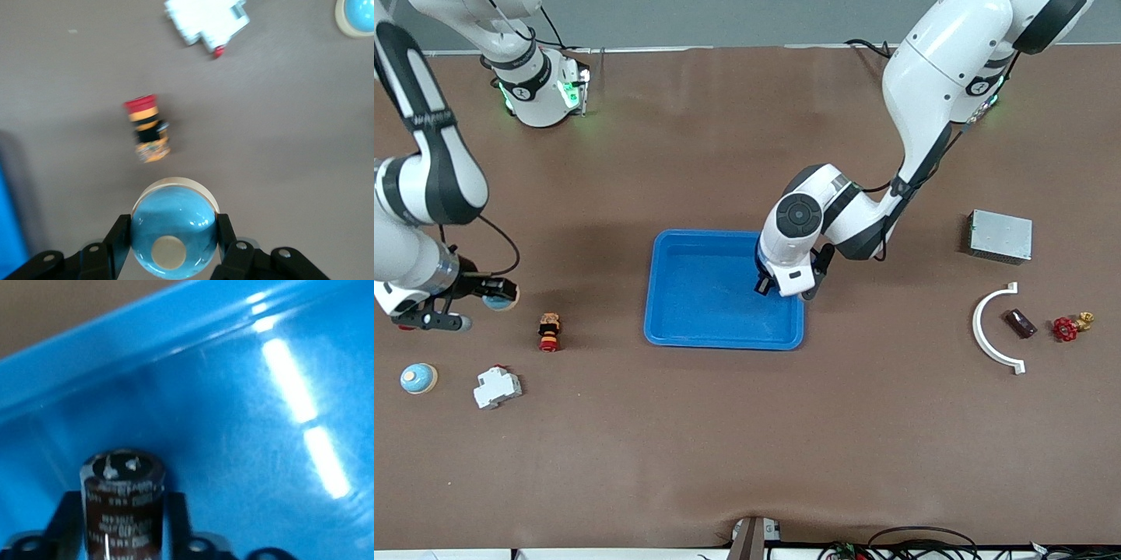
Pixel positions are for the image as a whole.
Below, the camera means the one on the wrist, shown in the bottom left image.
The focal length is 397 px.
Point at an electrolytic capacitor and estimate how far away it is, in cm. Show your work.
Position in the image: (123, 526)
Opposite edges: (84, 526), (163, 521)
Size in the image = √((163 − 84)² + (526 − 521)²) = 79 px
Actual size ≈ 2.7 cm
Distance from the camera = focal length × actual size ÷ size in the image = 397 × 2.7 ÷ 79 = 13.6 cm
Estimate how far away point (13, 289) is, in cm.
14.0
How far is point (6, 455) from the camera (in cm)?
15.4
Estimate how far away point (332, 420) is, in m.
0.142
